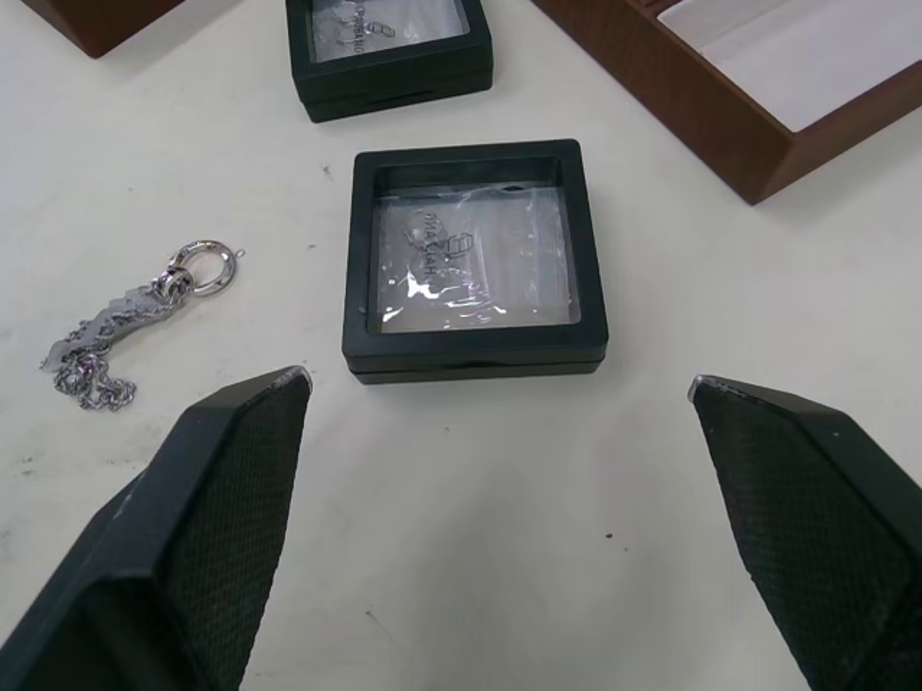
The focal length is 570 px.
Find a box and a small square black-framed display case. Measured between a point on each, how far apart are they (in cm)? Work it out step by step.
Box: at (770, 87), depth ≈ 18.4 cm
Small square black-framed display case: at (440, 58), depth ≈ 18.1 cm
Difference in the image plane ≈ 11.0 cm
Depth difference = 18.4 - 18.1 = 0.3 cm
Distance = sqrt(difference in the image plane^2 + depth difference^2) = sqrt(11.0^2 + 0.3^2) = 11.0 cm
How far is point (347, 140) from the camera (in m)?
0.188
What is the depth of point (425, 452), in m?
0.144
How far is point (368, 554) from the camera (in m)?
0.134
